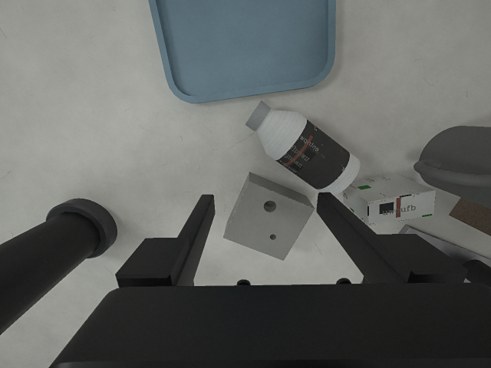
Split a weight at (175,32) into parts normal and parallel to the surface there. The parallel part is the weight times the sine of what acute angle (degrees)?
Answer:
0 deg
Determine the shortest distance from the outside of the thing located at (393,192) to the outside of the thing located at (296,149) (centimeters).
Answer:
2cm
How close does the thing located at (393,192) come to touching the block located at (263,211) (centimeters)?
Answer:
5cm
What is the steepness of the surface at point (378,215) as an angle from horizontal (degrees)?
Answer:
0 deg
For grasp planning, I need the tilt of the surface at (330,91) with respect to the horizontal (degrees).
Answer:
0 deg
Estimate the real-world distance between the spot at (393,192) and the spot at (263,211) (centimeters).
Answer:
14cm
